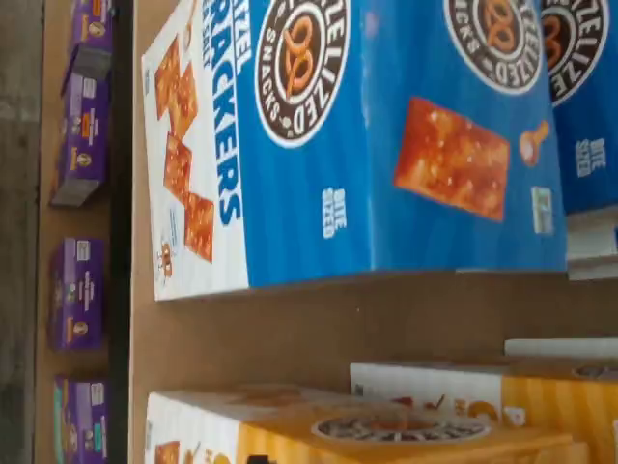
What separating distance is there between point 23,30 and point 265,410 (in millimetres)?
1013

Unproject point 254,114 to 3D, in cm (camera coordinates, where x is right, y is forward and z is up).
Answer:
(-2.2, 20.3, 4.5)

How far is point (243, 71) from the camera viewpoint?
0.212 metres

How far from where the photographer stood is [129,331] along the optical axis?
0.338 metres

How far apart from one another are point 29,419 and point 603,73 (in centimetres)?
96.4

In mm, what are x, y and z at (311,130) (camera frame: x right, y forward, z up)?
(-2, 171, 33)

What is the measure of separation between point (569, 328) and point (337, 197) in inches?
15.37

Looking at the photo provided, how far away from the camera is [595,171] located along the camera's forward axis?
8.56 inches

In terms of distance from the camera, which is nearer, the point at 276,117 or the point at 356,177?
the point at 356,177

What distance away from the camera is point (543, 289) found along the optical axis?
0.472 m

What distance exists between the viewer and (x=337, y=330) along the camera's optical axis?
1.227 ft

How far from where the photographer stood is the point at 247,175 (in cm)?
20.8

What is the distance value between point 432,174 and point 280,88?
0.066m

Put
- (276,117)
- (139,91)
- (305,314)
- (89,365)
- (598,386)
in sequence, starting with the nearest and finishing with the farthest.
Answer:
(276,117), (598,386), (139,91), (305,314), (89,365)

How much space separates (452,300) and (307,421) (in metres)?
0.252

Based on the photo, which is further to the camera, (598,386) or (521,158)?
(598,386)

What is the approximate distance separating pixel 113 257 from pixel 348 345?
159 mm

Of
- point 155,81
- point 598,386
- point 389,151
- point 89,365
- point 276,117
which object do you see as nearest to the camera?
point 389,151

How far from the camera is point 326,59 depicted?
165mm

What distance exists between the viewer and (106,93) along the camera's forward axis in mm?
779

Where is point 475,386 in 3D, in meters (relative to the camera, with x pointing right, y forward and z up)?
(0.074, 0.275, -0.067)

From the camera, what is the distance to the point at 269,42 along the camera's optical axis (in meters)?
0.196
